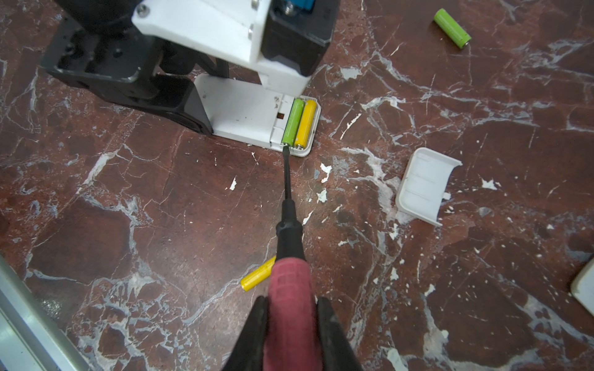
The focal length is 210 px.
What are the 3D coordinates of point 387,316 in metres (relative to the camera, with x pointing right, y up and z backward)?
(0.077, -0.095, -0.163)

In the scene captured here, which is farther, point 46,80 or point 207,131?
point 46,80

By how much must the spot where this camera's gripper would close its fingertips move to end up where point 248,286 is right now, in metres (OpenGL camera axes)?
(-0.031, -0.024, -0.073)

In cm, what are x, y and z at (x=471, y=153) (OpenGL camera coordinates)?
(16.3, 2.8, -18.7)

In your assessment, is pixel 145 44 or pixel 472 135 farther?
pixel 472 135

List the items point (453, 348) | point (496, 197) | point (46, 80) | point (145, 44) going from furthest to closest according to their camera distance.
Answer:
1. point (46, 80)
2. point (496, 197)
3. point (453, 348)
4. point (145, 44)

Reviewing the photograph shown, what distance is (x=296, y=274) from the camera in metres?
0.087

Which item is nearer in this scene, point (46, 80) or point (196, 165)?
point (196, 165)

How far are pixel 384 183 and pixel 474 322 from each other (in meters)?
0.117

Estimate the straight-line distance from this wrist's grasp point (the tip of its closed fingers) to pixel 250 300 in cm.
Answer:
9.3

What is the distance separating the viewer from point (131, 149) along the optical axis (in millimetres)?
214

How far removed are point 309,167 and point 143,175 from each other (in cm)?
16.2

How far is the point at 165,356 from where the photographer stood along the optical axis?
16.8 centimetres

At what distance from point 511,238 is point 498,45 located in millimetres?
178

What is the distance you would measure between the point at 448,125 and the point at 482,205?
0.237ft

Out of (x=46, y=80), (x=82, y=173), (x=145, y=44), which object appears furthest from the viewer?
(x=46, y=80)

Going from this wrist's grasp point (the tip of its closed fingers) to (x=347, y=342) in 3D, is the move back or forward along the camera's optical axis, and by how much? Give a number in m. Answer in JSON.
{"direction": "back", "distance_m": 0.026}

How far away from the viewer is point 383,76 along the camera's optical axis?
21.1cm

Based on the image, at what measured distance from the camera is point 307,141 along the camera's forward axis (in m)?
0.190

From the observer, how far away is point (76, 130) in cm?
22.4

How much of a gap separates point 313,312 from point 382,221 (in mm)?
122

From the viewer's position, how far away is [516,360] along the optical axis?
0.151 m

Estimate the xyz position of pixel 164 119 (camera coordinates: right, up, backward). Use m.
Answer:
(-0.130, 0.066, -0.218)

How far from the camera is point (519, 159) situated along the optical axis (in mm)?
183

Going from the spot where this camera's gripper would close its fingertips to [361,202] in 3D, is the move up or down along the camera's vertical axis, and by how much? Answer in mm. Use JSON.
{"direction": "up", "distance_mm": 38}

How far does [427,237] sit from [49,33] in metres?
0.474

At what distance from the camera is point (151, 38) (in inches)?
4.09
